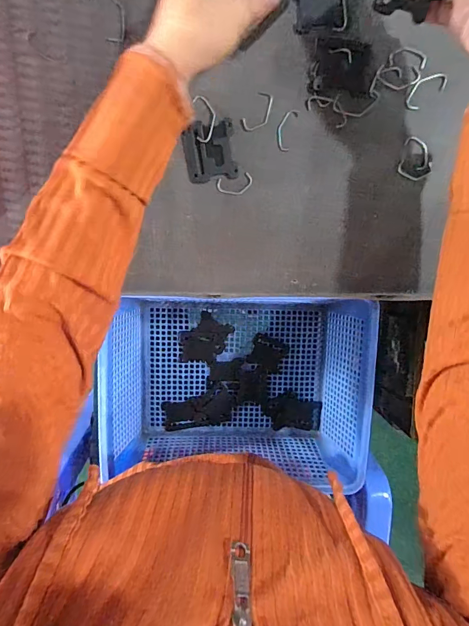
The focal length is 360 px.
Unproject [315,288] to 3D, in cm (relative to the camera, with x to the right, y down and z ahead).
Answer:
(8.0, -2.4, 35.5)

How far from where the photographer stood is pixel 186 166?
32.7 centimetres

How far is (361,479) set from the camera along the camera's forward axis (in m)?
0.419

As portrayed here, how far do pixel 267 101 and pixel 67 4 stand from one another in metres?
0.186

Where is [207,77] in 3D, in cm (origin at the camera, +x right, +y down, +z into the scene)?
(-2.4, -20.8, 31.8)

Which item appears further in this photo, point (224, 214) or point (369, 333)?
point (369, 333)

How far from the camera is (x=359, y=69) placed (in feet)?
1.064

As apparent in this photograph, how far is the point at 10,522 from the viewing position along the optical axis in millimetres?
182

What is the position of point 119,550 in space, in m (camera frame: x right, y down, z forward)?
(-0.063, 0.129, 0.196)

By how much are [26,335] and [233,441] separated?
1.105 feet

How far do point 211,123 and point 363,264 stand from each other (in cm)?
19.5

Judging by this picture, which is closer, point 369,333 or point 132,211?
point 132,211

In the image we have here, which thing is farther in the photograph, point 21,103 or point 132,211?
point 21,103

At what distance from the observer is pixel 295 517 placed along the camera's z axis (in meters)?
0.234

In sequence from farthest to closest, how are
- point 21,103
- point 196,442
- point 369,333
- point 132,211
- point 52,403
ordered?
point 196,442 → point 369,333 → point 21,103 → point 132,211 → point 52,403

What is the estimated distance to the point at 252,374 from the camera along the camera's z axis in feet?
1.649

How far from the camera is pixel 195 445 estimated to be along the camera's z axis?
1.595ft

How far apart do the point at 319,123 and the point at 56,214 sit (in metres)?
0.242

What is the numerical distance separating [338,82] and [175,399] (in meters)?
0.406

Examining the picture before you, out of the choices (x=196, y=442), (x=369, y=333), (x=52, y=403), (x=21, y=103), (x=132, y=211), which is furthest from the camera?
(x=196, y=442)

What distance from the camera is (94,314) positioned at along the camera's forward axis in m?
0.263

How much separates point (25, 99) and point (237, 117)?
18.3cm

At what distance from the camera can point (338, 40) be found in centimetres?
31.8
